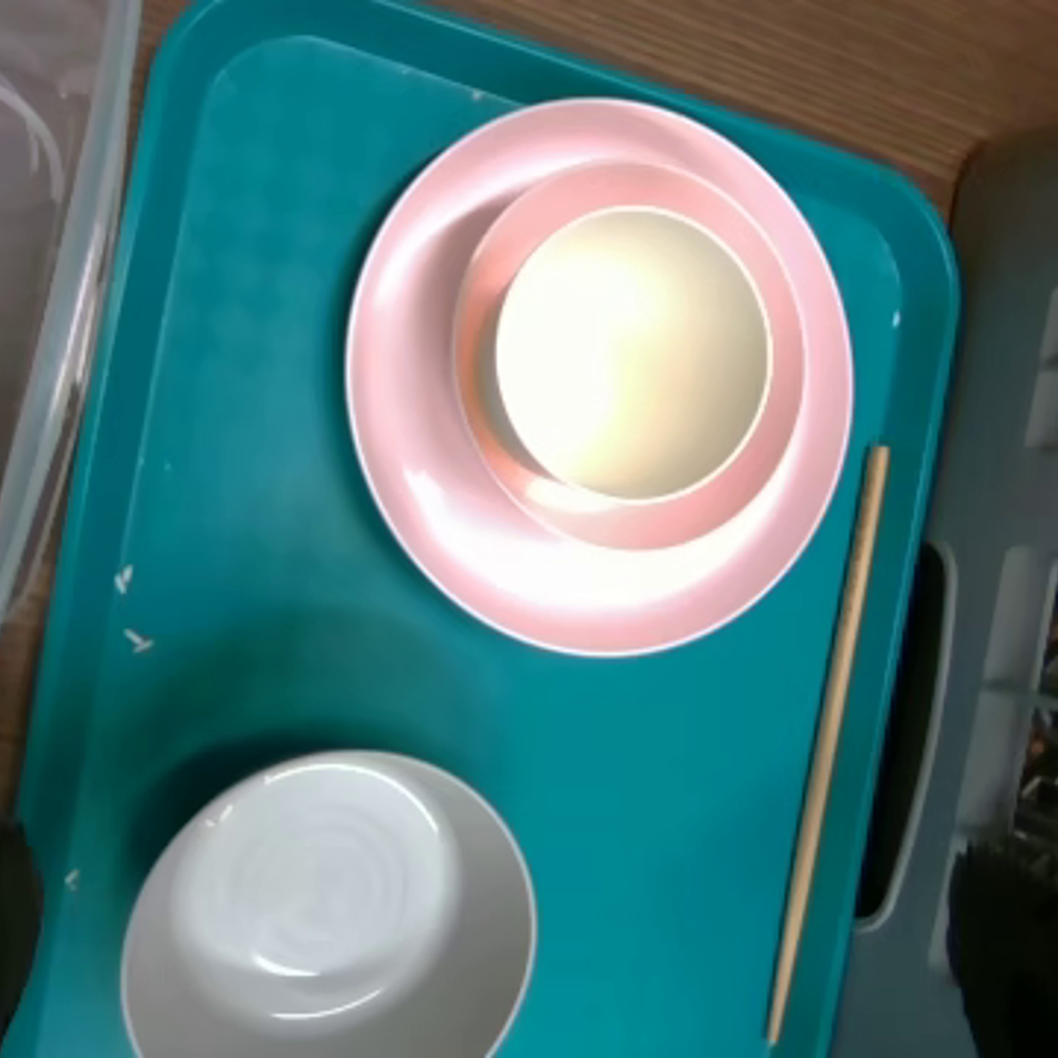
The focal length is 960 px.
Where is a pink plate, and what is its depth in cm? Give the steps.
Position in the image: (577, 598)
Opposite edges: (599, 101), (599, 653)
Size in the image = 653 - 101 = 552 px
Physical size: about 18.7 cm
Depth = focal length * physical size / size in the image = 960 * 18.7 / 552 = 32.5 cm
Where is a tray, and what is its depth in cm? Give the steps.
Position in the image: (636, 759)
Opposite edges: (68, 505), (893, 650)
Size in the image = sqrt((893 - 68)^2 + (650 - 505)^2) = 838 px
Physical size: about 30.4 cm
Depth = focal length * physical size / size in the image = 960 * 30.4 / 838 = 34.8 cm
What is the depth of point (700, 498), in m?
0.300
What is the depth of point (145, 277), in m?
0.289
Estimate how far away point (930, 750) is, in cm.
35.8
